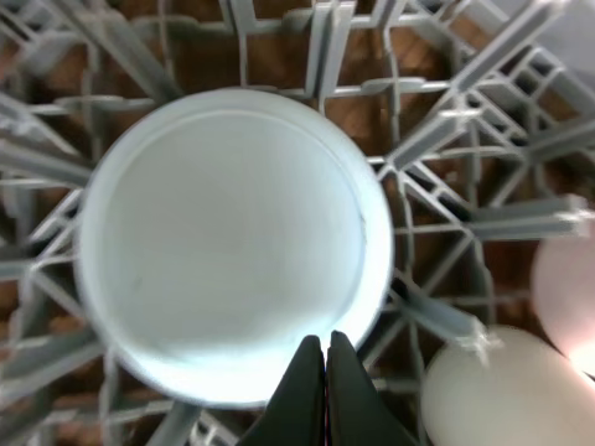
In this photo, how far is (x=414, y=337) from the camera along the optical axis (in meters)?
0.20

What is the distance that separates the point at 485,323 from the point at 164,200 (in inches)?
6.40

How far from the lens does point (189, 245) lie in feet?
0.40

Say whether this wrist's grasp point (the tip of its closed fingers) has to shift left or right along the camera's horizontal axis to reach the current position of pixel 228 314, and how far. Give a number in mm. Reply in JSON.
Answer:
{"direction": "left", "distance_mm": 25}

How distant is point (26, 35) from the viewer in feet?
0.68

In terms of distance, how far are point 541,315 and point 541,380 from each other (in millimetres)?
33

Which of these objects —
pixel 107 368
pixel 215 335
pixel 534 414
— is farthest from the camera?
pixel 107 368

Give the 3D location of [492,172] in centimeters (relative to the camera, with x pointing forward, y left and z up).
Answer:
(21.2, -10.6, 2.7)

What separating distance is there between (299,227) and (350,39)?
0.14 meters

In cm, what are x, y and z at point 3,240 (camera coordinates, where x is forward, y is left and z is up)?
(20.0, 14.2, -0.9)

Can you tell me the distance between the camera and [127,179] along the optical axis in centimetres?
12.2

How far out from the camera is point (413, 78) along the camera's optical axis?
20.1 cm

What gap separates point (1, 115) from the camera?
0.20m

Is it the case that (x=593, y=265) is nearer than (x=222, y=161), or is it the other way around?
(x=222, y=161)

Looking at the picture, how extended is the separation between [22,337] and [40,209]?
0.06 metres

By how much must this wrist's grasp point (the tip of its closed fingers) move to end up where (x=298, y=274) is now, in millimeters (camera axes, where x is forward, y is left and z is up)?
(25, 4, 19)

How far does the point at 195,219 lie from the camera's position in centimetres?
12.1

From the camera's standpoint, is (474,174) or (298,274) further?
(474,174)

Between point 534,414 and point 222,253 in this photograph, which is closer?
point 222,253

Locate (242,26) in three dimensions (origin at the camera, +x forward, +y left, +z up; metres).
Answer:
(0.203, 0.028, 0.099)

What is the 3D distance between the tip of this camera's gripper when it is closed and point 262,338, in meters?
0.03

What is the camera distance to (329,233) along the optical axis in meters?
0.12

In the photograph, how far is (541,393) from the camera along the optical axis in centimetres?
15.5

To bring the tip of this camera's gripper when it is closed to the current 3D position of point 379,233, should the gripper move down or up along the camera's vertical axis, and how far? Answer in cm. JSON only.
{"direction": "up", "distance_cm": 3.1}

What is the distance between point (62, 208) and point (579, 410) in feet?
0.79

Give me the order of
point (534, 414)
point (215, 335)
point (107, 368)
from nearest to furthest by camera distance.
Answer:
point (215, 335) < point (534, 414) < point (107, 368)
